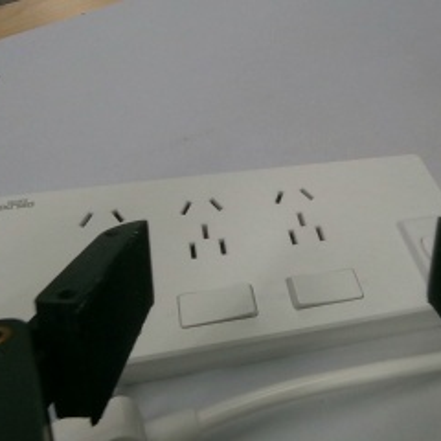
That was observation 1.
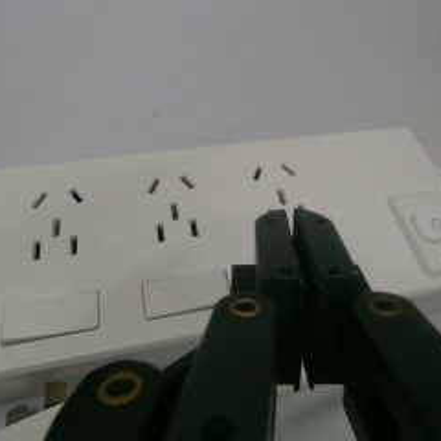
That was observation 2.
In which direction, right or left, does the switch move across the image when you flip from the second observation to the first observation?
right
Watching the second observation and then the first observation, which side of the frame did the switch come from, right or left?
left
